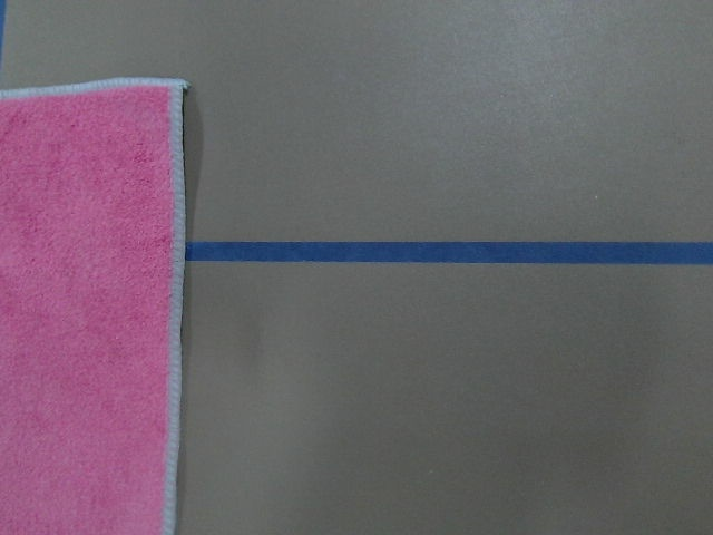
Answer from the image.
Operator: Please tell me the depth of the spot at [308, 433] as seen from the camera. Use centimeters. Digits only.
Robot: 24.7
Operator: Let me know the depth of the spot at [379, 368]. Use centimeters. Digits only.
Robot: 24.6
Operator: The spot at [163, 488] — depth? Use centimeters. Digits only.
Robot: 25.0
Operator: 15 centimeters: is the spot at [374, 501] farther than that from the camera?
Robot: yes
